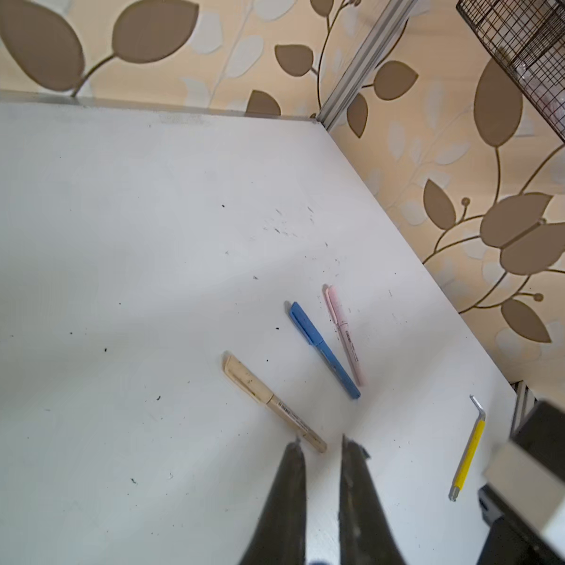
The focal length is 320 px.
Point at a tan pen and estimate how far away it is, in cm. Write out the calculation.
Location: (241, 375)
Edge pixels: (224, 360), (324, 452)
Size in the image = sqrt((324 - 224)^2 + (452 - 360)^2) = 136 px
True size ≈ 13.7 cm
Depth = focal length * true size / size in the image = 320 * 13.7 / 136 = 32.2 cm
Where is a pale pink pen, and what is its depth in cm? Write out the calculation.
Location: (332, 301)
Edge pixels: (327, 287), (363, 385)
Size in the image = sqrt((363 - 327)^2 + (385 - 287)^2) = 104 px
True size ≈ 13.5 cm
Depth = focal length * true size / size in the image = 320 * 13.5 / 104 = 41.5 cm
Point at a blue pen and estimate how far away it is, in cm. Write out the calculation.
Location: (297, 314)
Edge pixels: (291, 306), (357, 398)
Size in the image = sqrt((357 - 291)^2 + (398 - 306)^2) = 113 px
True size ≈ 13.6 cm
Depth = focal length * true size / size in the image = 320 * 13.6 / 113 = 38.5 cm
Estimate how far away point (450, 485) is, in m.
0.420
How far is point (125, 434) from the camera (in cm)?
24.7
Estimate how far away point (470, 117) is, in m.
0.619
